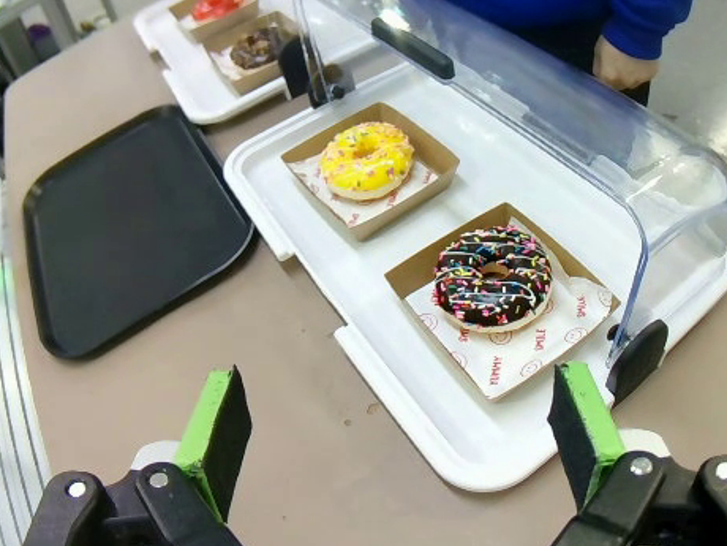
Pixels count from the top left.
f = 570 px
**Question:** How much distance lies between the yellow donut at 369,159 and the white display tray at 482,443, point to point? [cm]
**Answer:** 29 cm or so.

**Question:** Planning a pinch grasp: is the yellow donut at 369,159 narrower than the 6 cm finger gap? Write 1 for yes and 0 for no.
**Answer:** 0

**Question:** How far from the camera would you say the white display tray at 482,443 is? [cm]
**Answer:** Somewhere near 38 cm.

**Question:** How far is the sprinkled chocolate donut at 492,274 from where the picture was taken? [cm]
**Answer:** 44 cm.

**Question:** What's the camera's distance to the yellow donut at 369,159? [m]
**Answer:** Roughly 0.55 m.

